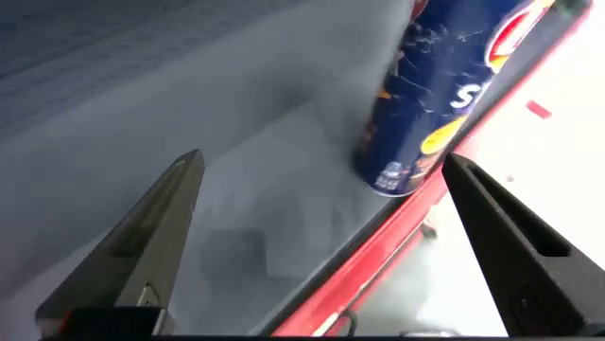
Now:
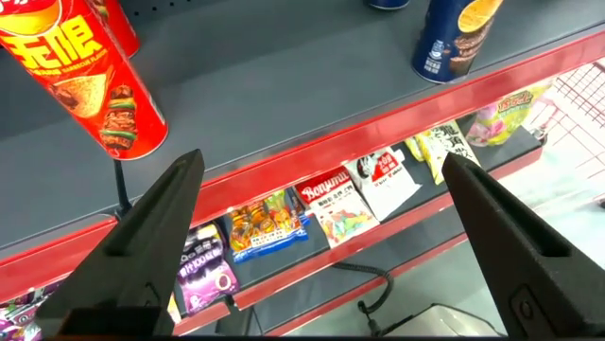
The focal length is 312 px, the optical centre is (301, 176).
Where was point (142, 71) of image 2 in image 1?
out of view
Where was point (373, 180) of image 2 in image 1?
hidden
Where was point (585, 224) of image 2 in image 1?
hidden
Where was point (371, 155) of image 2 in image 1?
hidden
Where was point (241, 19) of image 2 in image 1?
[111, 141]
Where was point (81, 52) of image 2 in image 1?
out of view
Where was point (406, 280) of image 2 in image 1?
[368, 310]
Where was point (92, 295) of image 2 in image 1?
on the gripper
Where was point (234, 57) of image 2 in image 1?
[111, 215]
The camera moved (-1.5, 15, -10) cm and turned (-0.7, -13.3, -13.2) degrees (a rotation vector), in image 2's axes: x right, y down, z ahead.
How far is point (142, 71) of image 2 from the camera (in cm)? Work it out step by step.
Same point in image 1: out of view, so can't triangulate
Depth: about 38.3 cm
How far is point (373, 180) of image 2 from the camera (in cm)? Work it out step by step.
Same point in image 1: hidden, so can't triangulate
Depth: about 72.4 cm
